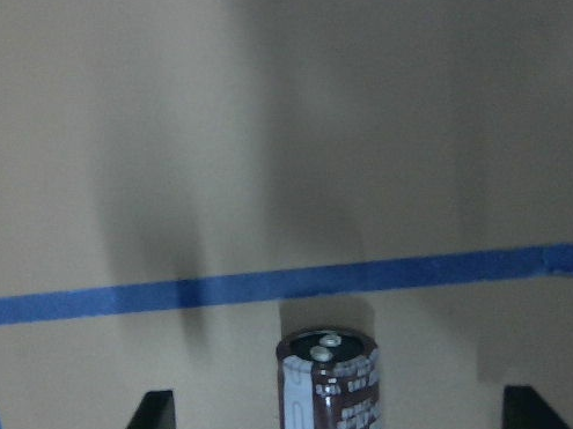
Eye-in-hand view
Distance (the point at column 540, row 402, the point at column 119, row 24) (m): 0.16
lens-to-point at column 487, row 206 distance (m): 0.16
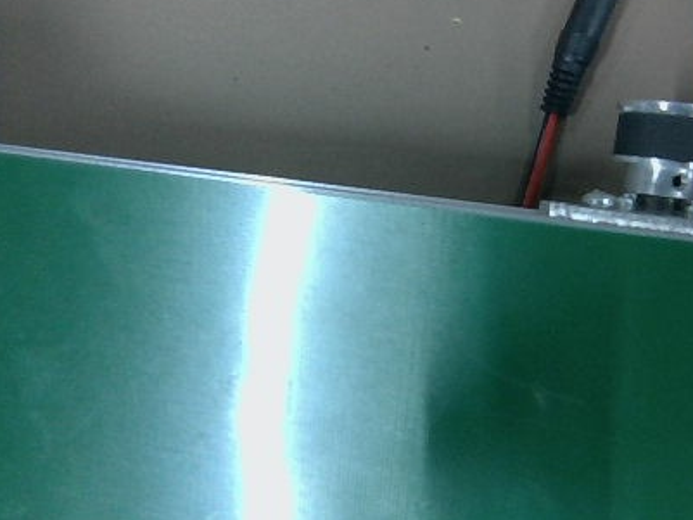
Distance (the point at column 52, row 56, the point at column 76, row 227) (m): 0.10
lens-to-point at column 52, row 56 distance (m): 0.28
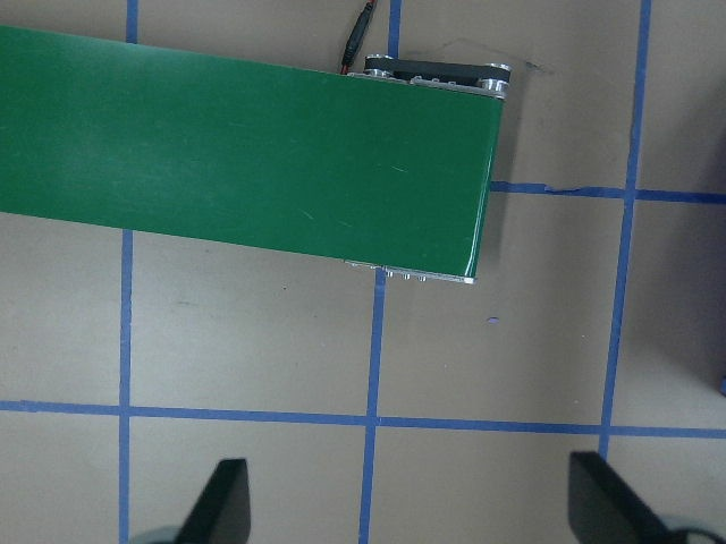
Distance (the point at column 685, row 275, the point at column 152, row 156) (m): 0.51
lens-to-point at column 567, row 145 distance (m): 0.51
